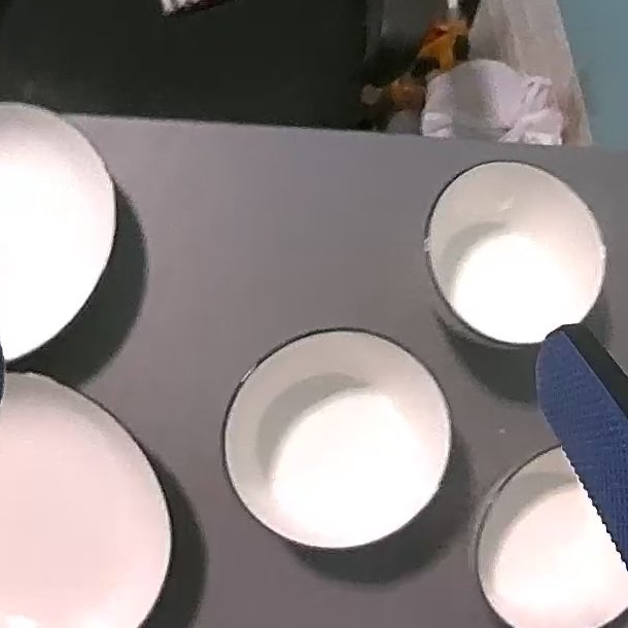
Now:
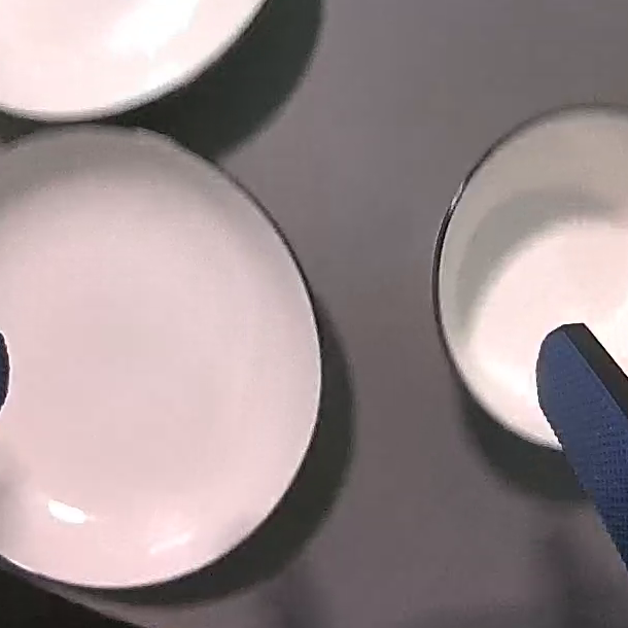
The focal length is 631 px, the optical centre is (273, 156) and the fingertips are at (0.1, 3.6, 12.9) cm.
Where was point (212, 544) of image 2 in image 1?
out of view
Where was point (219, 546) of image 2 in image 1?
out of view
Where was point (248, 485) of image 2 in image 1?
[133, 595]
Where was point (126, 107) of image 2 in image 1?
[17, 356]
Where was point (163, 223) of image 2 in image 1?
[50, 431]
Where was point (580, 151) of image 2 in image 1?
[331, 354]
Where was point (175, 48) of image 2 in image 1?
[45, 311]
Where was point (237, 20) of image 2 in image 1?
[86, 286]
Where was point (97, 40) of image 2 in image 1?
out of view
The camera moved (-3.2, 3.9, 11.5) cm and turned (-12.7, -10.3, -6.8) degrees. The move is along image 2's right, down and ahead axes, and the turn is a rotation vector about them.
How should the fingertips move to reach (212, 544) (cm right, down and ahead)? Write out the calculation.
Match in image 1: out of view, so can't triangulate
Depth by eye ≈ 19.0 cm
Right of the camera ≈ -2.1 cm
Down from the camera ≈ 13.5 cm
Offset = (right, down, depth) − fingertips = (-2.1, 13.5, 19.0) − (0.1, 3.6, 12.9) = (-2.2, 9.9, 6.1) cm
Between the fingers? no
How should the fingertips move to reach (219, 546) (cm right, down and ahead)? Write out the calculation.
Match in image 1: out of view, so can't triangulate
Depth by eye ≈ 18.8 cm
Right of the camera ≈ -1.8 cm
Down from the camera ≈ 13.5 cm
Offset = (right, down, depth) − fingertips = (-1.8, 13.5, 18.8) − (0.1, 3.6, 12.9) = (-1.9, 9.9, 5.9) cm
Between the fingers? no
